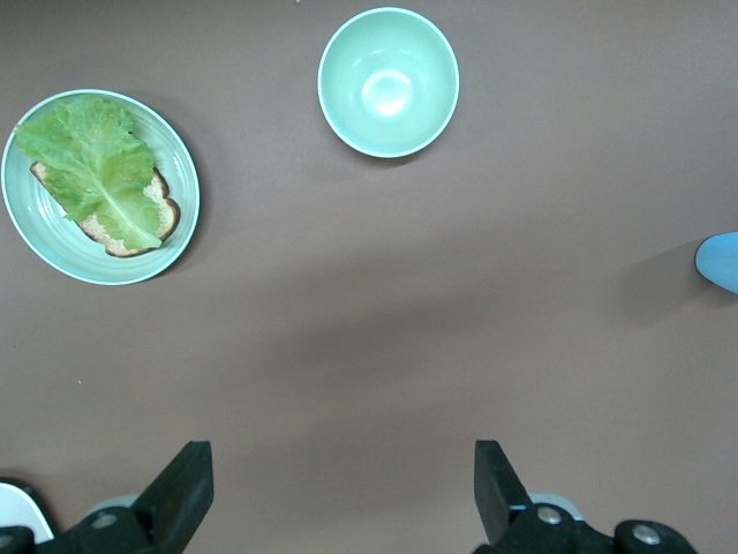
What's the straight distance from the spot at 384,349 over to the spot at 65,157? Measure in mm. around 390 mm
What depth would a depth sensor at the camera report for the spot at 165,326? Measure in mm. around 516 mm
Distance of the spot at 225,510 relative to the spot at 624,361? Measure in mm. around 537 mm
Compute the depth of the spot at 269,104 in camera coordinates. Measure in mm. around 471 mm
Depth to the spot at 384,349, please. Measure in mm. around 532 mm
Give the depth of the spot at 225,510 relative to the camera. Measure in mm. around 569 mm
